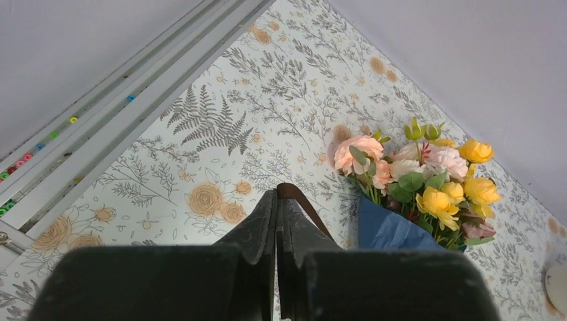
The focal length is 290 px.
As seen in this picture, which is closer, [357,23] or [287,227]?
[287,227]

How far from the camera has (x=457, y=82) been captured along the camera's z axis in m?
0.609

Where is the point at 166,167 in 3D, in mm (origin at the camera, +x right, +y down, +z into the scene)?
(-156, 5, 376)

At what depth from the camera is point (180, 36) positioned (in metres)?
0.451

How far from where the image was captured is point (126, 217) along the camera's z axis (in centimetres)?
34.2

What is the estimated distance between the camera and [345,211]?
47.1 centimetres

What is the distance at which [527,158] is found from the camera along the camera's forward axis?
665mm

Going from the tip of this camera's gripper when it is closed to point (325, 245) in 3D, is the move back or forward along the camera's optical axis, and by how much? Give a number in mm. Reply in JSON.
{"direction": "back", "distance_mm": 69}

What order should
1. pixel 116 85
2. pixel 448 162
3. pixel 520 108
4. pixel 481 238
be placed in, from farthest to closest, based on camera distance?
1. pixel 520 108
2. pixel 481 238
3. pixel 448 162
4. pixel 116 85

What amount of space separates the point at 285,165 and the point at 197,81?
7.16 inches

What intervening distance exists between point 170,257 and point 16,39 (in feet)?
1.089

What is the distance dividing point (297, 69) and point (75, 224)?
1.307 feet

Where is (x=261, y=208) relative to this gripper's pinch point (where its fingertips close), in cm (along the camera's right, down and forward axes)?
(-0.7, -0.1, -3.7)

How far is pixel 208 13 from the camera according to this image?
48.3 cm

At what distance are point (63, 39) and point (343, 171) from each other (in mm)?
402

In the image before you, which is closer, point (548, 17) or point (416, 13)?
point (548, 17)

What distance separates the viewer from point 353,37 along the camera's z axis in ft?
1.958

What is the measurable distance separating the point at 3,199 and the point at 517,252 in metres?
0.895

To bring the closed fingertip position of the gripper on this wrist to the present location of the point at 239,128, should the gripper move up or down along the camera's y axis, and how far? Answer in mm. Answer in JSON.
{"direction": "up", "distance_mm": 72}

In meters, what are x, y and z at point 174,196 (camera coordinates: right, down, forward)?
(-0.143, 0.042, 0.371)

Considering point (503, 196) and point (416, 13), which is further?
point (503, 196)

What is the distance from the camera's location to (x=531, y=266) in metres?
0.633

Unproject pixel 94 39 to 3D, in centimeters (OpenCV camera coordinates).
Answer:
(-22.4, -14.5, 33.4)

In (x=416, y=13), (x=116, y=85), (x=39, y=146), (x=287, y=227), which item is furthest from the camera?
(x=416, y=13)

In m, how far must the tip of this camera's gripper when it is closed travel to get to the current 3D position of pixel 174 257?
0.117

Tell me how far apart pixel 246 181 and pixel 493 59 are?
0.519m

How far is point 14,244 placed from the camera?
11.80 inches
